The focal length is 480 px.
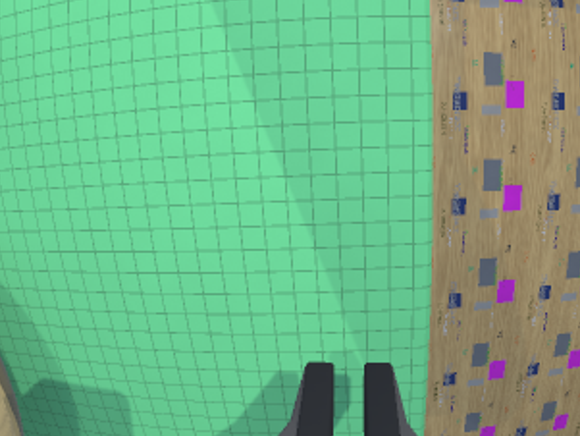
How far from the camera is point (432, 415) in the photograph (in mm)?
1151

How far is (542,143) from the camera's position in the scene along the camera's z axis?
3.014 feet

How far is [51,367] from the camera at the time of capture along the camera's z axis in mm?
200

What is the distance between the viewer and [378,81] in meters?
0.149

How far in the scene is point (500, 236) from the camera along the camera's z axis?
99.0 centimetres

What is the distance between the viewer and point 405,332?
174 millimetres

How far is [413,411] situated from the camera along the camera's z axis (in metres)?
0.185

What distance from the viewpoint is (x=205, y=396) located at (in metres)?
0.193

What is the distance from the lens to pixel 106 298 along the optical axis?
0.184m
